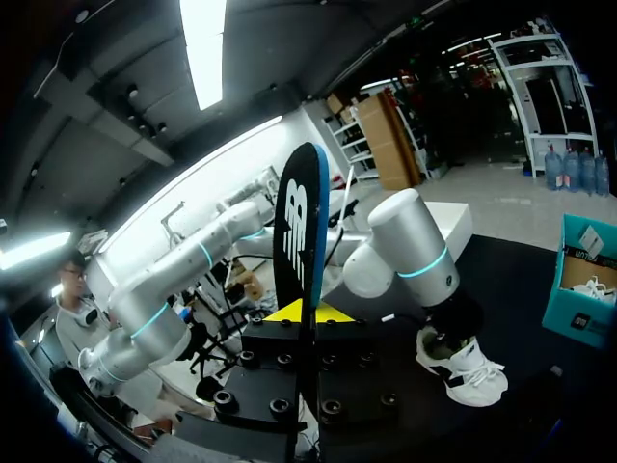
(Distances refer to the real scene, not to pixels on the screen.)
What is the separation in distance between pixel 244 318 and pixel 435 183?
3.349 m

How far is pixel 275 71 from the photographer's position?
341.8 centimetres

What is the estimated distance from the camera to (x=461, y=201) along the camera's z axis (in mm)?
2101

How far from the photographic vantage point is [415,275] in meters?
0.279

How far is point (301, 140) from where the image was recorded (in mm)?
4740

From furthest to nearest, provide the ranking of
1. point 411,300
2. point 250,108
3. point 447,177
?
point 250,108 → point 447,177 → point 411,300

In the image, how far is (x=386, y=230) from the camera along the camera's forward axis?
28.4 centimetres

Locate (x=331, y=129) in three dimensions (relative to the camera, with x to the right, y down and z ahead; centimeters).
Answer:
(54.8, -257.6, 493.0)

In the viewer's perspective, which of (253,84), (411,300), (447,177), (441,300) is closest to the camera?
(441,300)

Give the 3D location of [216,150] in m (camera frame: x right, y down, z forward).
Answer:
(-2.132, -1.743, 4.067)

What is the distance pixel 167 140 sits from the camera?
331.7 cm

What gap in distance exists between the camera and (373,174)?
476.7cm

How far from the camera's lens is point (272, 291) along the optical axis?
271.8 cm

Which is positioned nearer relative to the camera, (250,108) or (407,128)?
(407,128)

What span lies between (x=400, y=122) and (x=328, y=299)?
3.296 m

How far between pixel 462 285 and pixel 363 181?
4.819 m

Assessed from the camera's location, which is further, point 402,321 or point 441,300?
point 402,321

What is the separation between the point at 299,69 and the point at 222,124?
224.4cm

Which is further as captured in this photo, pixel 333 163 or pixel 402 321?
pixel 333 163

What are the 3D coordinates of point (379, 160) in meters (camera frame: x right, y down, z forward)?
(1.318, -1.281, 3.604)

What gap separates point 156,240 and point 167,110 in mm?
2933

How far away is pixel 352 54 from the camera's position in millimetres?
2867

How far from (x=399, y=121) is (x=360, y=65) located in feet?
5.513
